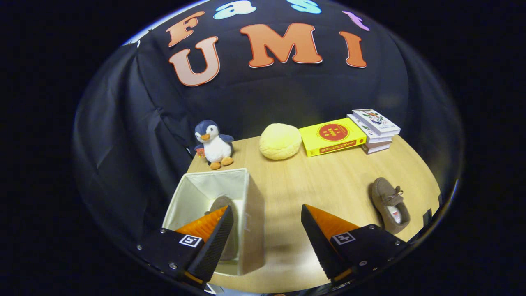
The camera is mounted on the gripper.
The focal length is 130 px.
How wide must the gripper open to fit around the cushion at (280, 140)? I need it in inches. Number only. 6.4
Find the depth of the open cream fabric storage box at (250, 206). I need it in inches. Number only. 10.1
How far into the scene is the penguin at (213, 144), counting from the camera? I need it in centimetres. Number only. 52.8
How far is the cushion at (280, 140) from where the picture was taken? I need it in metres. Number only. 0.478
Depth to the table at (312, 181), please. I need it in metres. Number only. 0.429
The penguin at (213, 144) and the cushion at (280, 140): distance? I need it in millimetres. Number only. 274
